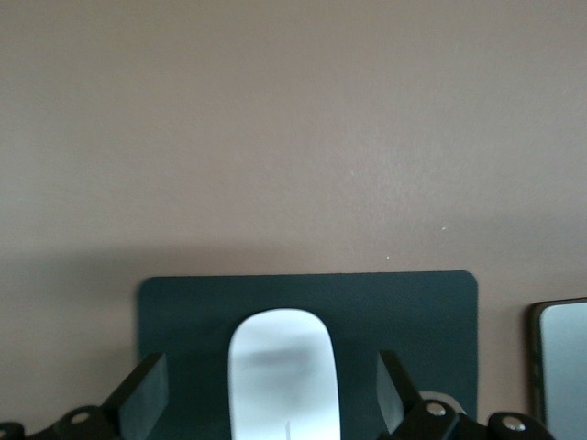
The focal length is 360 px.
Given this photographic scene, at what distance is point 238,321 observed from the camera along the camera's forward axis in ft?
0.694

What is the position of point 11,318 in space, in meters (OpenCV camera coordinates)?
(-0.160, 0.053, 0.199)

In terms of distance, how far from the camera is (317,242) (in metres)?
0.215

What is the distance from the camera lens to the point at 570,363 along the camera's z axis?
22.4 cm

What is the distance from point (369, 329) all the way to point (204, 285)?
0.103 m

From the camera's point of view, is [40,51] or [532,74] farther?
[532,74]

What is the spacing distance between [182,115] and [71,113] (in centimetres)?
6.1

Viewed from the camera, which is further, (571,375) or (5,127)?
(571,375)

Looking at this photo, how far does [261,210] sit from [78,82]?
0.416 feet

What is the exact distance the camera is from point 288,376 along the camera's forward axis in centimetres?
19.7

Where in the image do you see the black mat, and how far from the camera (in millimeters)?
(184, 313), 208 millimeters

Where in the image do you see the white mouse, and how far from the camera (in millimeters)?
(282,371), 197 millimeters

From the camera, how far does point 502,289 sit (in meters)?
0.227

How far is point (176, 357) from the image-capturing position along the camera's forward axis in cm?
20.8

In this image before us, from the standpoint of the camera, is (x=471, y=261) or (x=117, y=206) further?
(x=471, y=261)

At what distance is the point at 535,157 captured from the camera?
228 mm

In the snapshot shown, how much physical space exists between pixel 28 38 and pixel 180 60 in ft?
0.271

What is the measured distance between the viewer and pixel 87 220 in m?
0.202

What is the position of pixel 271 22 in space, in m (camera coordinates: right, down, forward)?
(-0.015, -0.120, 0.210)
